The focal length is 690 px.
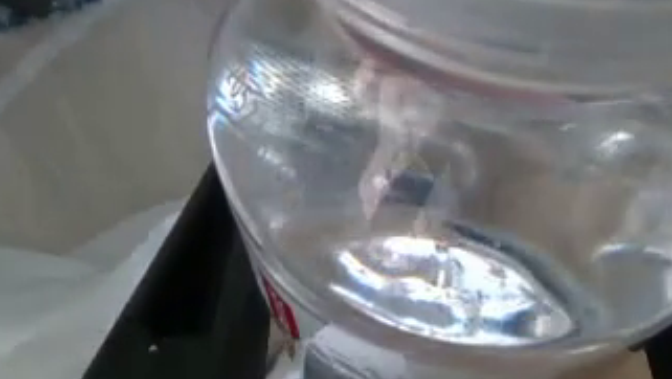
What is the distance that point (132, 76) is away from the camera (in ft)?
1.065

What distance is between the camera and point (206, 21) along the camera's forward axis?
34.5 cm

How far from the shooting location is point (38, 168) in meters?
0.297

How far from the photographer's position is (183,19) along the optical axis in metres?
0.340

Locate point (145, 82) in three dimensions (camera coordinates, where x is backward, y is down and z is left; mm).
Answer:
(-326, -51, 89)

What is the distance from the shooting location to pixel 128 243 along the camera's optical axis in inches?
11.55

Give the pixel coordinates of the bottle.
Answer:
(488, 204)

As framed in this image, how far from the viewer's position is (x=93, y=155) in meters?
0.308

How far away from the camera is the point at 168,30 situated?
1.103ft

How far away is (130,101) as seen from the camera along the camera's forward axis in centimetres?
32.1

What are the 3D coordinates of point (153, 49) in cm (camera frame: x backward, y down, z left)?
(-33.1, -6.8, 8.7)
